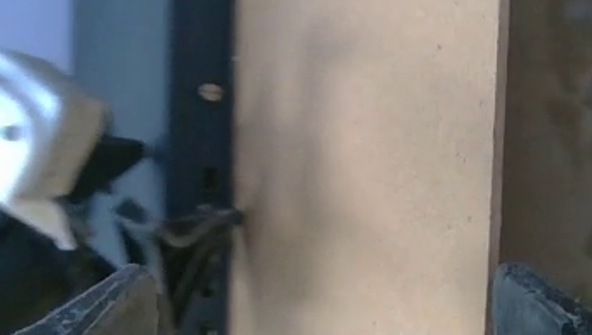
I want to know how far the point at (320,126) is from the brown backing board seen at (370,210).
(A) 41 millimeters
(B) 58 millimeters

B

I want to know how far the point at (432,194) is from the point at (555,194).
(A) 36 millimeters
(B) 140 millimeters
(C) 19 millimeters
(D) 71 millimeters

A

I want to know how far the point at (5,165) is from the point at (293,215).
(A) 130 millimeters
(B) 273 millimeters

A

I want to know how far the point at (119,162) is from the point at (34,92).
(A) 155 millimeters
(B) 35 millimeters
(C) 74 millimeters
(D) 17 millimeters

A

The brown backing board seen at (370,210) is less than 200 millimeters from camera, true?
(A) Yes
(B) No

B

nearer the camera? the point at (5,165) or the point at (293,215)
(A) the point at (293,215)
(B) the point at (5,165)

B

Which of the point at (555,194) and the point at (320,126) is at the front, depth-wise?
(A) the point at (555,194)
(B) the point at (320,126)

A

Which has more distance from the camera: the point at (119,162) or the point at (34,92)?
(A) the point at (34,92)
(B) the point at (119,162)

B

